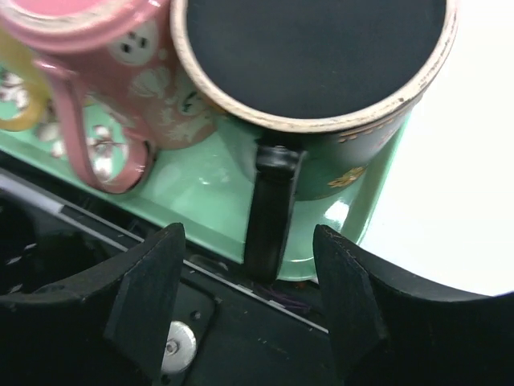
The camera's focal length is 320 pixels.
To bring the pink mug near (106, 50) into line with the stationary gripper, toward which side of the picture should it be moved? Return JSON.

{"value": "right"}

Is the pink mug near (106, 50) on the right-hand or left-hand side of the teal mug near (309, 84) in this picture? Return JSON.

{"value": "left"}

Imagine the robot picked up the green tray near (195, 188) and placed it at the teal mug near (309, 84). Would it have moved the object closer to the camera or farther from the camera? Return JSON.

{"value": "closer"}

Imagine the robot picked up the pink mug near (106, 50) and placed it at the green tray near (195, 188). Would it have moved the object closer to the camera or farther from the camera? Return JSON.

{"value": "farther"}

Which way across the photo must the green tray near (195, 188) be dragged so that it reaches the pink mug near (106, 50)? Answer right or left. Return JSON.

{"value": "left"}

